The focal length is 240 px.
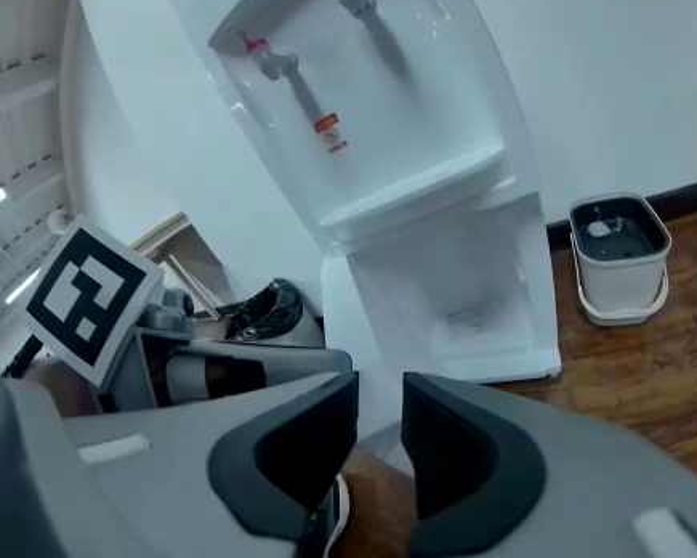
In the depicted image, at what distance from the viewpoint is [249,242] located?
72.3cm

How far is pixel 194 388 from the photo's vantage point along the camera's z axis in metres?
0.111

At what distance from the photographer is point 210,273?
1545 mm

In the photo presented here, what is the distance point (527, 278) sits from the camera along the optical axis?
0.288 meters

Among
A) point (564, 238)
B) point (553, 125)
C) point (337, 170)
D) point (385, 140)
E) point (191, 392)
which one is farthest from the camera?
point (564, 238)

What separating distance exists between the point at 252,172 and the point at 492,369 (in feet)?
2.234

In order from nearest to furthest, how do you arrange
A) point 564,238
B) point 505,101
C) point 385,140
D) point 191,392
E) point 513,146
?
1. point 191,392
2. point 505,101
3. point 513,146
4. point 385,140
5. point 564,238

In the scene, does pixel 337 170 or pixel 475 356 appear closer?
pixel 337 170

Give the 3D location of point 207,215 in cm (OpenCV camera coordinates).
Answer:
(-46.7, -19.8, 73.5)

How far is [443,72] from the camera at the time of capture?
0.557 feet

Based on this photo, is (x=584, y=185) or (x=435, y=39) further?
(x=584, y=185)

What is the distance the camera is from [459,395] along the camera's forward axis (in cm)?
7.9

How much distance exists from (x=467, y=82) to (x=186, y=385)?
0.302 m

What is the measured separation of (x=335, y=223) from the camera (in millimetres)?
286

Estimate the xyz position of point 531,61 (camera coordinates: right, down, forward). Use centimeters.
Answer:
(36.8, -45.2, 29.7)

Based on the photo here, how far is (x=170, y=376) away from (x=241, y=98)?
0.303 metres

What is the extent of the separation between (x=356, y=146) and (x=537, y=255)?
273mm

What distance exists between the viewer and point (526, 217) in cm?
23.8

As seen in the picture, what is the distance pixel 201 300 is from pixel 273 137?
194.5 centimetres

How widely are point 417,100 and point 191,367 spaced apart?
0.926 ft

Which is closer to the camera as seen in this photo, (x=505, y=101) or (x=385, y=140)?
(x=505, y=101)

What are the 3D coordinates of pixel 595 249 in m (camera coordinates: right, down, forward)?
(0.477, -0.048, 0.325)

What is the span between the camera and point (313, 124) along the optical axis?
0.849ft
